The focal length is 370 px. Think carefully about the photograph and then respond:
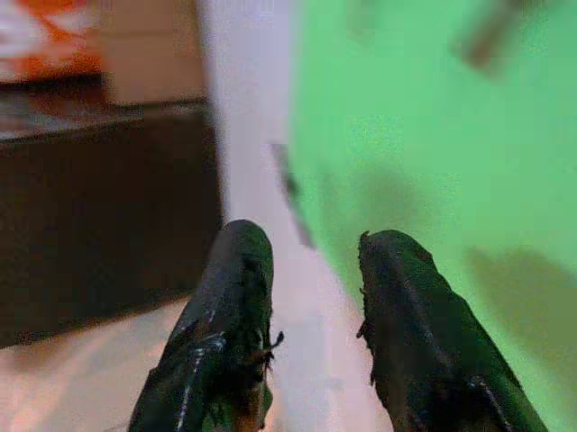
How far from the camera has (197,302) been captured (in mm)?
66

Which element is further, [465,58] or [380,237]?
[465,58]

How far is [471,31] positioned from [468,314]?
11.9 centimetres

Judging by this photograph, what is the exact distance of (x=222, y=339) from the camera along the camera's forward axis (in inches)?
2.35

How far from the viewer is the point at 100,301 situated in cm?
84.2

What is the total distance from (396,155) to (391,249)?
5.15 inches

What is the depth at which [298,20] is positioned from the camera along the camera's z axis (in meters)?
0.27

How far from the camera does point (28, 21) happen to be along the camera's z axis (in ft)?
2.06

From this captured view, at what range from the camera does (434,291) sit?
0.223ft

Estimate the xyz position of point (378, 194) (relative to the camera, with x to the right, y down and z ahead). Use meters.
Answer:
(0.057, -0.011, 0.228)

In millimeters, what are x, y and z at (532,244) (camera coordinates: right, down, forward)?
(93, 12, 137)

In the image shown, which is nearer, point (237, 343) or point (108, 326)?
point (237, 343)

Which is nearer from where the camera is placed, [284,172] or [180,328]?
[180,328]

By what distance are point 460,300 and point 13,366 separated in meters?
1.06

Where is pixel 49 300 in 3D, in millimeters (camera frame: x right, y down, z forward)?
(-534, 198, 806)

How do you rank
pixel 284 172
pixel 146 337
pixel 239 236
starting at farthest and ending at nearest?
pixel 146 337 > pixel 284 172 > pixel 239 236

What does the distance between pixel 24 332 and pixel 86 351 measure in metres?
0.15

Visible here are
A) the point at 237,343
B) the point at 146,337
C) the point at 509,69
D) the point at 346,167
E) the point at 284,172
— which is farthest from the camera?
the point at 146,337

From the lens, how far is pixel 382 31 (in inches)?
7.31

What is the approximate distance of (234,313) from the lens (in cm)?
6.3

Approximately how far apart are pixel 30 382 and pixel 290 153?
85.5 centimetres

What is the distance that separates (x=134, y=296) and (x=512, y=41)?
900 millimetres

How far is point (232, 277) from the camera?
6.9cm
